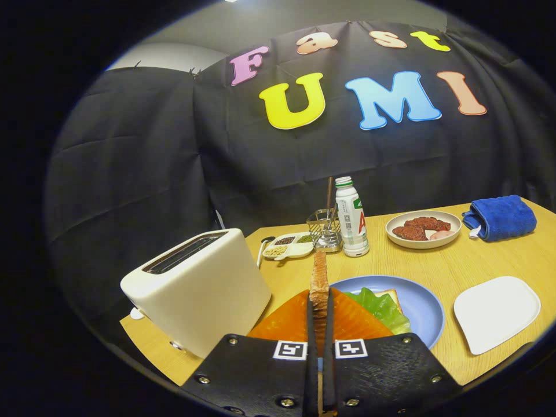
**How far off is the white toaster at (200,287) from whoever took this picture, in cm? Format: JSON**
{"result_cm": 18.5}

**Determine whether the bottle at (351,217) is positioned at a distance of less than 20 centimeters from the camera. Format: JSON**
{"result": false}

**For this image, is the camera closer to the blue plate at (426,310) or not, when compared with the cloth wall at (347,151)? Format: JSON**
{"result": true}

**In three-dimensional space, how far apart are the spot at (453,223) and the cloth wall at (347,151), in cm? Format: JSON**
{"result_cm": 50.0}

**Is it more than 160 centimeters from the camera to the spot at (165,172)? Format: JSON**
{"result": false}

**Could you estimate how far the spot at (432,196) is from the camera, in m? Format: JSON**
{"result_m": 0.543}

